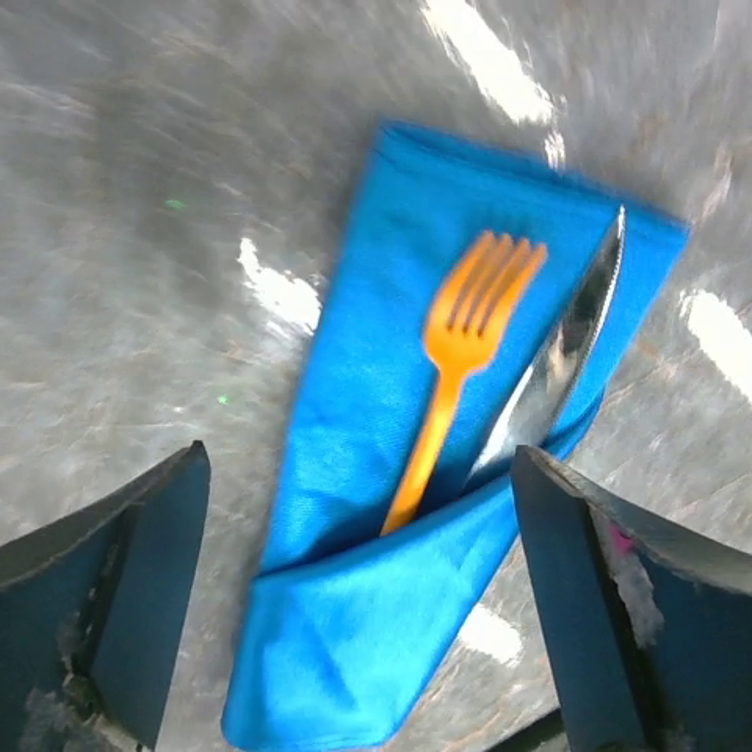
How much length does the silver knife at (x=539, y=395) have? Answer in a sentence. It's 3.2 in long.
Tell me the distance between the orange fork at (x=477, y=298) and the silver knife at (x=539, y=395). Answer in a sentence. The distance is about 1.6 in.
Of the cloth at (x=356, y=614) and the orange fork at (x=477, y=298), which one is farther from the camera? Answer in a sentence. The cloth is the farther one.
